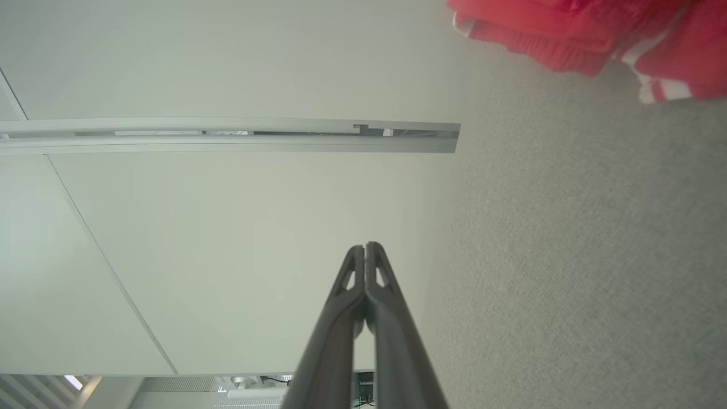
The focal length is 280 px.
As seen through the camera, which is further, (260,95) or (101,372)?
(101,372)

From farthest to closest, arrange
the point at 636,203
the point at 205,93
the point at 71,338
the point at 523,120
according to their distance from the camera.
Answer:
the point at 71,338, the point at 205,93, the point at 523,120, the point at 636,203

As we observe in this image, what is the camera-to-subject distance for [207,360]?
3.418ft

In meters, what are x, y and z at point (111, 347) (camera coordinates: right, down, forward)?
(-0.935, 0.541, 0.993)

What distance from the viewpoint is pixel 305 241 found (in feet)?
2.589

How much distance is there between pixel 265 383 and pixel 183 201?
124.9cm

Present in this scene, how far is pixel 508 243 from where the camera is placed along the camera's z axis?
28.4cm

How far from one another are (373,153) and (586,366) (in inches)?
21.81

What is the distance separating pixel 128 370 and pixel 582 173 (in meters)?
1.553

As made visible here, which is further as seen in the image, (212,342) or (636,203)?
(212,342)

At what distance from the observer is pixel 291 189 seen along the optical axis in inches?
28.04

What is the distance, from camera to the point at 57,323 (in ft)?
3.055

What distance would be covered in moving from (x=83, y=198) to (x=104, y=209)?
57 mm

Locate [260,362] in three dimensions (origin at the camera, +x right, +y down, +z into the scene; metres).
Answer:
(-0.383, 0.611, 1.049)

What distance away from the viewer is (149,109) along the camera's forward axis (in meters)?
0.611

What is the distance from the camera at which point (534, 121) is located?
0.245 meters

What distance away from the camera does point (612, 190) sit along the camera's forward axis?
0.526 ft

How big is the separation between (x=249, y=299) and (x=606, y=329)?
91.8cm

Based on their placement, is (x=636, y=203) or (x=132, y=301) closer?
(x=636, y=203)

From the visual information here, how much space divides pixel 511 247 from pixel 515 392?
141 mm

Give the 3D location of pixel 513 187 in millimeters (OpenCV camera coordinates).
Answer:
(146, -14, 266)

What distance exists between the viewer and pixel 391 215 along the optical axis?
2.465ft

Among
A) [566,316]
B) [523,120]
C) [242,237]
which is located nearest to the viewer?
[566,316]
